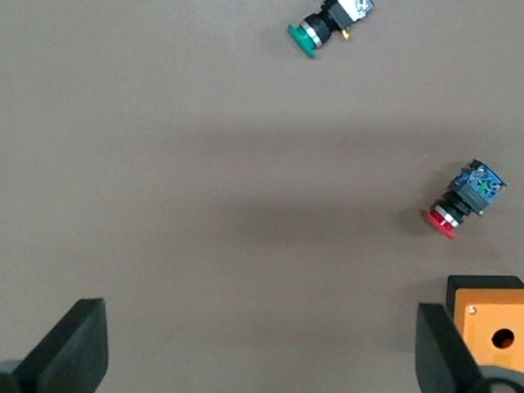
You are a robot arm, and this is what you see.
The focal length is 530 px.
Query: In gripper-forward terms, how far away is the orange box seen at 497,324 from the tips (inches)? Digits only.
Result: 12.3
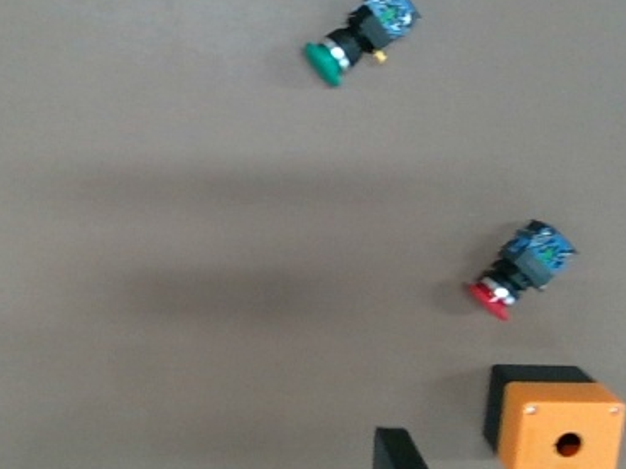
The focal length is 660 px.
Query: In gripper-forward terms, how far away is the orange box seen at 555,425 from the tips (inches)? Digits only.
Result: 12.1
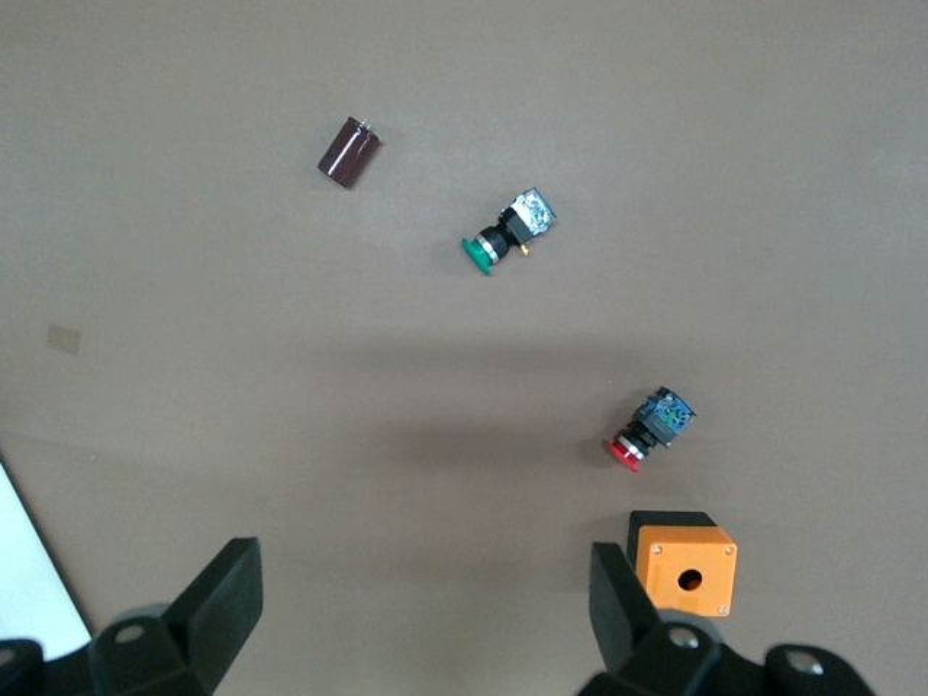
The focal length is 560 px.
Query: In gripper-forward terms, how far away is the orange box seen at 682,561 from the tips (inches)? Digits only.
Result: 12.1
